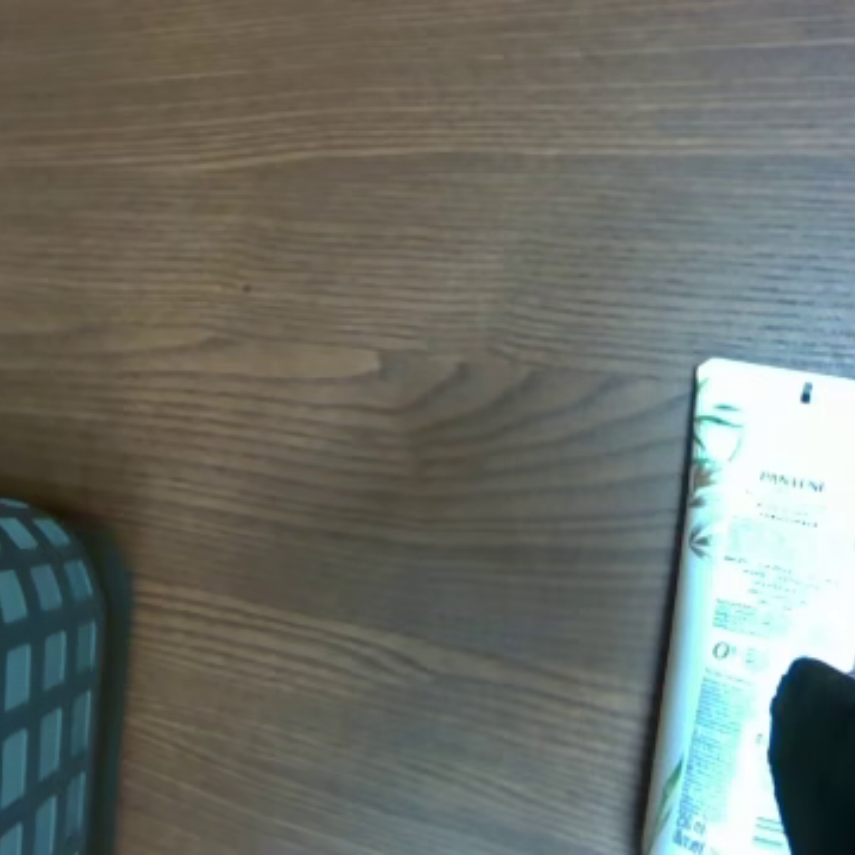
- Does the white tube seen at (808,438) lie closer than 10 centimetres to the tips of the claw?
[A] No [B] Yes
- [A]
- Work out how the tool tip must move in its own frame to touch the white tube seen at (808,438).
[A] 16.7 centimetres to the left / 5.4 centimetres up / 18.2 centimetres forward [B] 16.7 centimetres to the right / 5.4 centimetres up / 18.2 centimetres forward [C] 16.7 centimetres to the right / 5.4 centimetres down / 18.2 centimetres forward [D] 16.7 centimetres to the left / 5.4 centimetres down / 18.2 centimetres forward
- [C]
